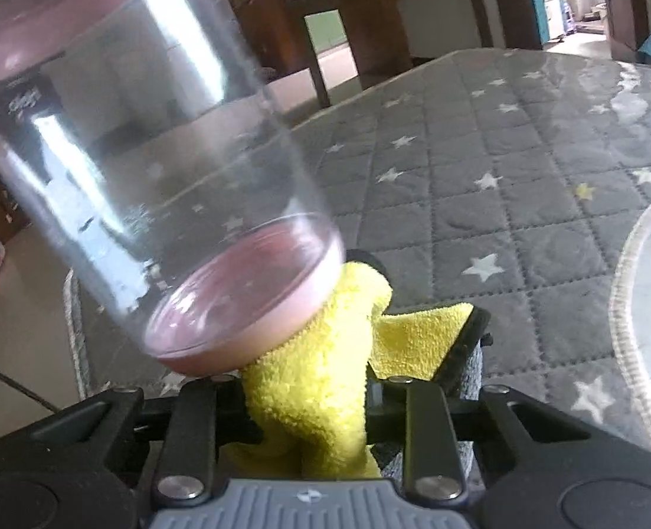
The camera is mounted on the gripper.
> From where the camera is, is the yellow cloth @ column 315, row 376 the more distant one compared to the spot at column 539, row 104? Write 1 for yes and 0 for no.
0
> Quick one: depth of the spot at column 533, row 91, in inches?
16.4 in.
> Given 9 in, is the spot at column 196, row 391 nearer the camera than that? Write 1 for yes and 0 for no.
1
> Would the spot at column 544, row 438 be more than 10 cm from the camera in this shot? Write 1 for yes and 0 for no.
0
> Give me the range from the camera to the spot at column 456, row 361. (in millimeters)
123 mm.
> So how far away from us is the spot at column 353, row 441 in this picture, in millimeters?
88 mm.
